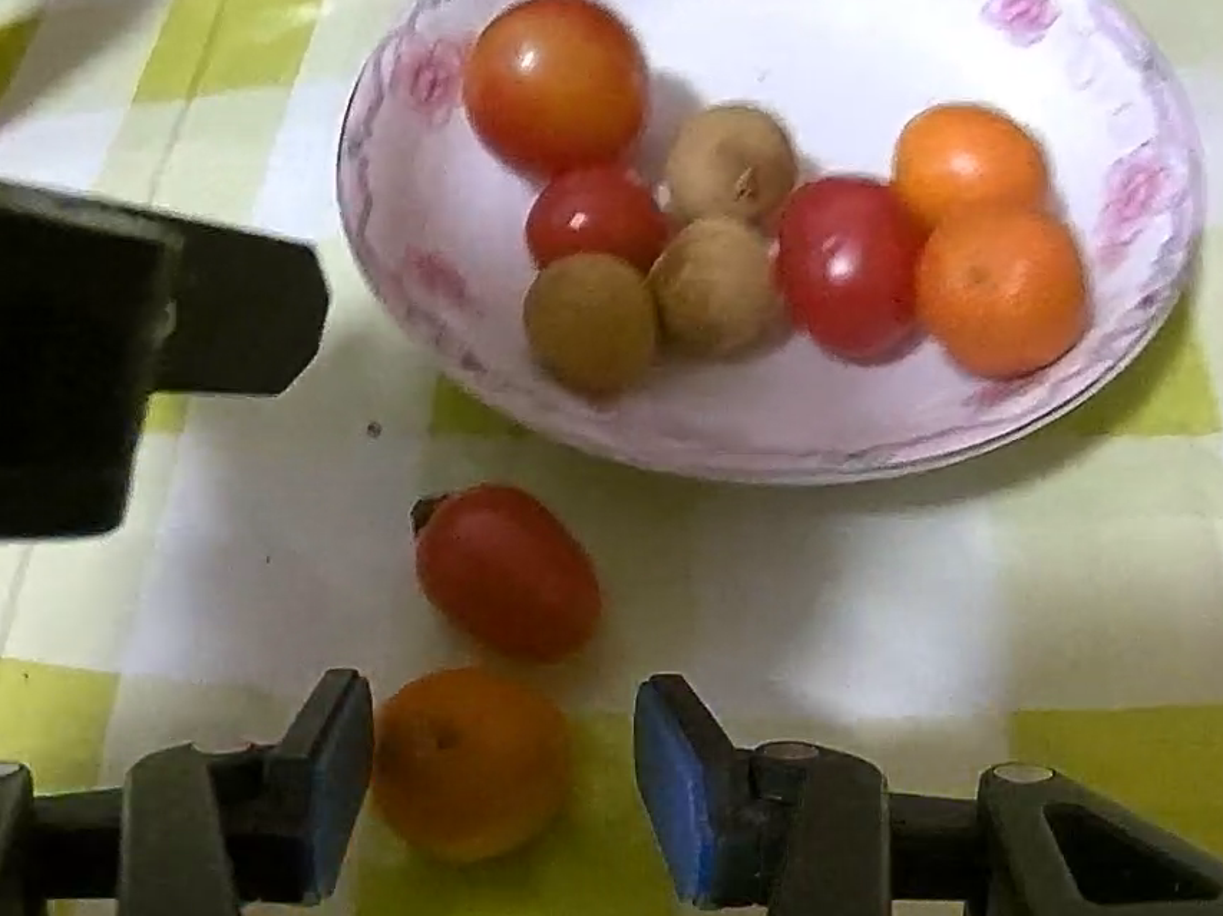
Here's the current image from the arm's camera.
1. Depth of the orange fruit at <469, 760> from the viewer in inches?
Approximately 5.6 in
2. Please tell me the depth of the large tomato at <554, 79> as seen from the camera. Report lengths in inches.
Approximately 8.2 in
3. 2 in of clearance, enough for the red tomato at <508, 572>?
Yes
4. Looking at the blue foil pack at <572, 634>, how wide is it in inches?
No blue foil pack in view
